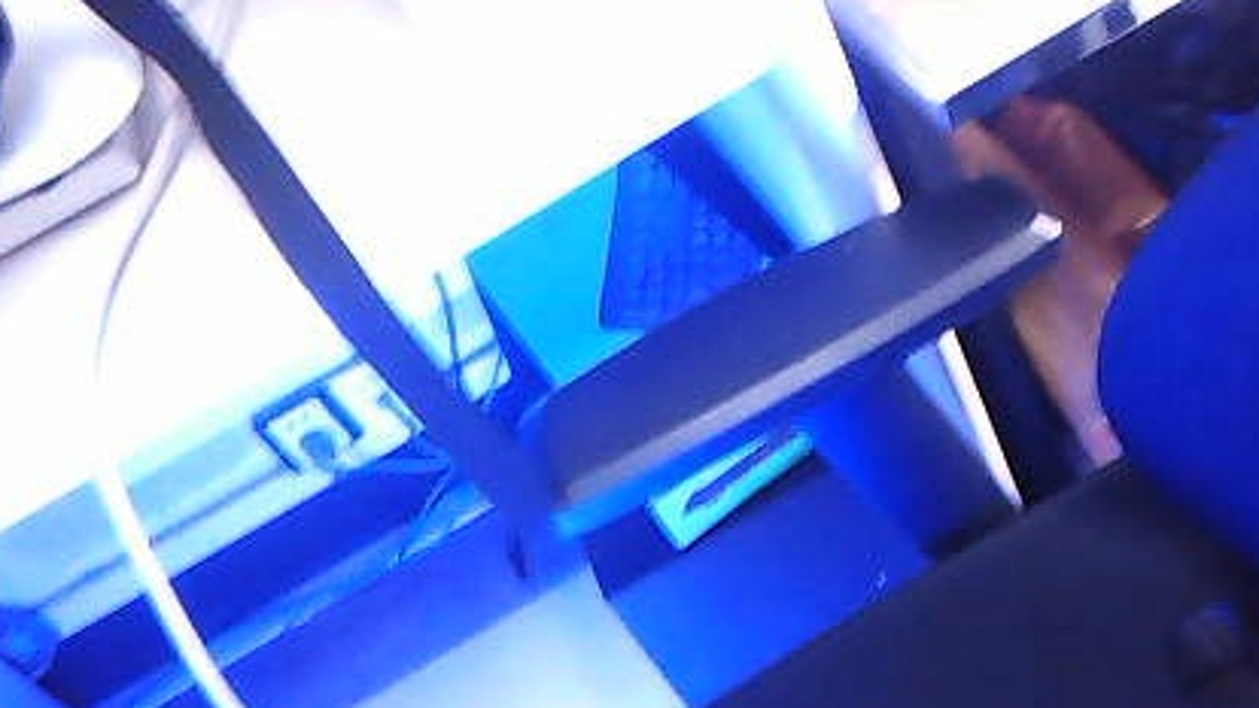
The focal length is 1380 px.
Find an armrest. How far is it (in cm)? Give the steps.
Position in the image: (764, 350)
Opposite edges: (548, 469), (1030, 204)
Span in the image = sqrt((1030 - 548)^2 + (469 - 204)^2) = 550 px
Physical span: about 24.4 cm
Distance = focal length * physical span / span in the image = 1380 * 24.4 / 550 = 61.2 cm
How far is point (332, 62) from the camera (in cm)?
73.2
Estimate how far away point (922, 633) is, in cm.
68.0
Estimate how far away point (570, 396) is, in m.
0.620
